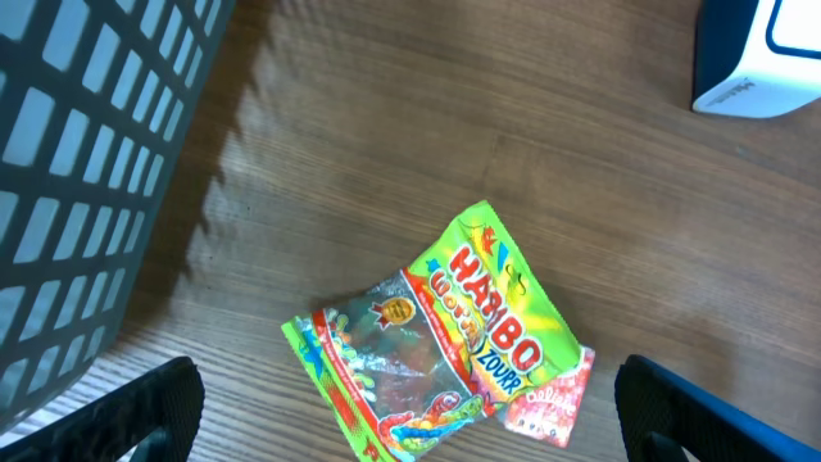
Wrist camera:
Under 60 cm from my fingertips to the white barcode scanner?
(A) Yes (B) No
Answer:
A
